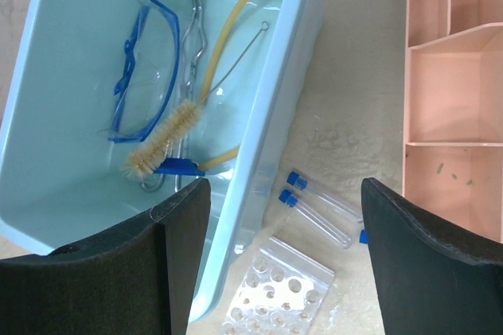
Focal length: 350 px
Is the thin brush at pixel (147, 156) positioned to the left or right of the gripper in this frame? Left.
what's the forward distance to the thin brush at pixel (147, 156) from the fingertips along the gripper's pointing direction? 4.7in.
